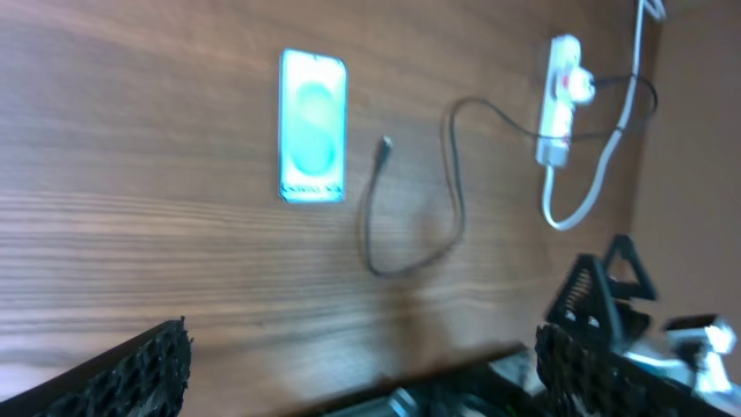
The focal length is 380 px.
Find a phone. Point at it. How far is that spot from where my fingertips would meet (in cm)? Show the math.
Where the fingertips would meet: pixel (367, 342), depth ≈ 9.5 cm
Phone: pixel (313, 104), depth ≈ 38.2 cm
Forward = object depth − fingertip depth = 38.2 − 9.5 = 28.7 cm
Right of the fingertips ≈ -5.8 cm
Down from the fingertips ≈ -14.0 cm
Total distance = √(forward² + right² + down²) = √(28.7² + (-5.8)² + (-14.0)²) = 32.5 cm
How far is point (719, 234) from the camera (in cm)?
73.7
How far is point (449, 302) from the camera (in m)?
0.540
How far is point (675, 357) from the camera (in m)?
0.343
